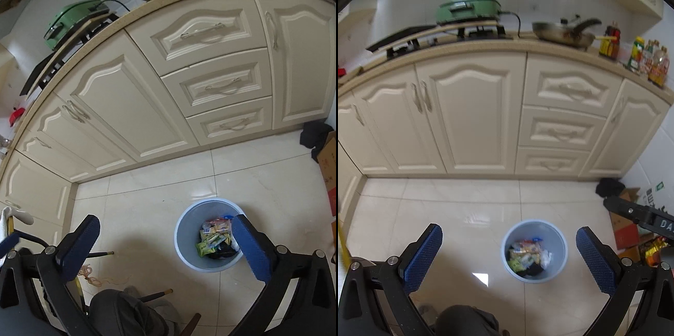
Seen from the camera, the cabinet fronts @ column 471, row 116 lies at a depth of 528 mm.
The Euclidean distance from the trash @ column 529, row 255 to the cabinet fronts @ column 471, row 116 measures 570 mm.
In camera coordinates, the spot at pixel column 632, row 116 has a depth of 487 mm.
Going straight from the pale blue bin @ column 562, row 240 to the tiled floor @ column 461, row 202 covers 547 mm.
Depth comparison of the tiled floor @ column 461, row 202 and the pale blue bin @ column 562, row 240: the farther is the tiled floor.
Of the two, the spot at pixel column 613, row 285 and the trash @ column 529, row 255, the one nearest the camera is the spot at pixel column 613, row 285.
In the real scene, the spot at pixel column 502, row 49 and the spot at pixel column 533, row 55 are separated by 82 mm, point to point.
